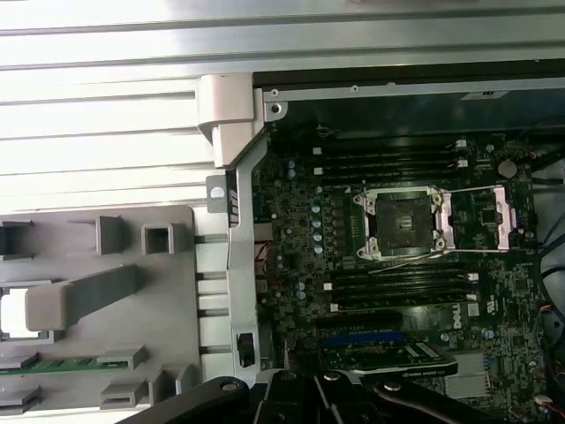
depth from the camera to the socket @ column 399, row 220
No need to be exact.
36 centimetres
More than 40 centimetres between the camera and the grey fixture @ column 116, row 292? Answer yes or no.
no
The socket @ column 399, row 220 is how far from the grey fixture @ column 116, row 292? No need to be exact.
29 centimetres
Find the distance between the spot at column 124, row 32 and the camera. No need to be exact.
38 centimetres
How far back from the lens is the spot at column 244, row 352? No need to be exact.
21 centimetres
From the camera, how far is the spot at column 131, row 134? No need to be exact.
38 centimetres
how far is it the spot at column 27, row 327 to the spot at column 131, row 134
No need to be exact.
22 centimetres
